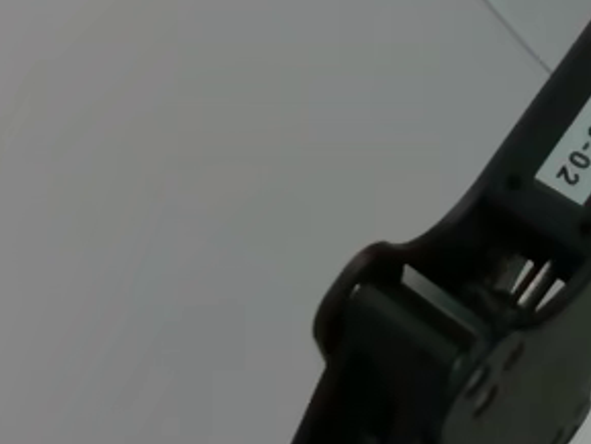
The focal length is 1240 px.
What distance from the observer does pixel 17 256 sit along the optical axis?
0.436 metres

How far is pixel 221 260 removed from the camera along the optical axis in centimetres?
48.2

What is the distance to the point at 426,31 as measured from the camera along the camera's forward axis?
0.589 meters

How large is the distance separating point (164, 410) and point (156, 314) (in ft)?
0.119

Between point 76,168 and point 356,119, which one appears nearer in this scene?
point 76,168

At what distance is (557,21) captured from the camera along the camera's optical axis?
64.4 cm

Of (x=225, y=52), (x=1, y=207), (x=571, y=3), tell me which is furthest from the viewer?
(x=571, y=3)

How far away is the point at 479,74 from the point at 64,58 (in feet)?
0.708

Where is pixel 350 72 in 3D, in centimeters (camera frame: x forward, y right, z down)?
(55.4, 2.4, -6.6)

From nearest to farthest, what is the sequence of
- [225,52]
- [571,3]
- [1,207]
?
[1,207], [225,52], [571,3]

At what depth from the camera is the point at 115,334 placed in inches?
17.56

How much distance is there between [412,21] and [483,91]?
0.048 meters

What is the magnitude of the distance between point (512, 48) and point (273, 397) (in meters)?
0.240

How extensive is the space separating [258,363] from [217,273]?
0.038 m

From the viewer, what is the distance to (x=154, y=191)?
47.6 cm

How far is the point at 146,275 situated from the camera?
46.2 cm

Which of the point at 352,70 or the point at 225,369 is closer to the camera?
the point at 225,369

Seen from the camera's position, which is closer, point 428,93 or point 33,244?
point 33,244

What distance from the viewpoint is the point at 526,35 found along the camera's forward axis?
0.627 meters

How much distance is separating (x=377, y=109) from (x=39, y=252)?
0.594 ft

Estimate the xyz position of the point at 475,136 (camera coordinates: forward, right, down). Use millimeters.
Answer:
(584, 84, -40)

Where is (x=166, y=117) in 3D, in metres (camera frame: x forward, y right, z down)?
(0.491, -0.051, -0.041)

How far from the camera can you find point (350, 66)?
555 mm
